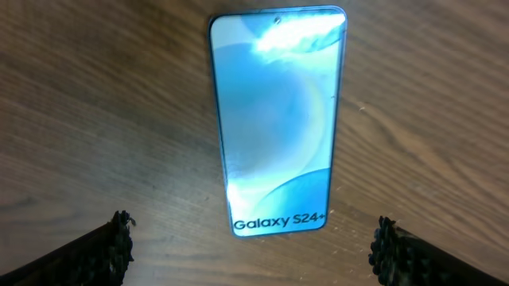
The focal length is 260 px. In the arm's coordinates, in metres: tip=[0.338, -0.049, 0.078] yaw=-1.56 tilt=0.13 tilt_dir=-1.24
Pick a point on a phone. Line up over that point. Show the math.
Phone: at (278, 46)
Where the gripper would land: (238, 147)
Gap right in the image ≈ 0.023 m
Gap up in the image ≈ 0.062 m
Image right, in the arm's axes = (cos(yaw), sin(yaw)) = (cos(-1.56), sin(-1.56)) = (0.011, -1.000)
Image up, in the arm's axes = (-sin(yaw), cos(yaw)) = (1.000, 0.011)
Move = gap right × image right + gap up × image up = 0.023 × (0.011, -1.000) + 0.062 × (1.000, 0.011) = (0.062, -0.022) m
Target = tip + move = (0.338, -0.049) + (0.062, -0.022) = (0.400, -0.071) m
Length of the move = √(0.062² + (-0.022)²) = 0.066 m
Lined up before moving (within 0.02 m)? 0.066 ≥ 0.02, so no
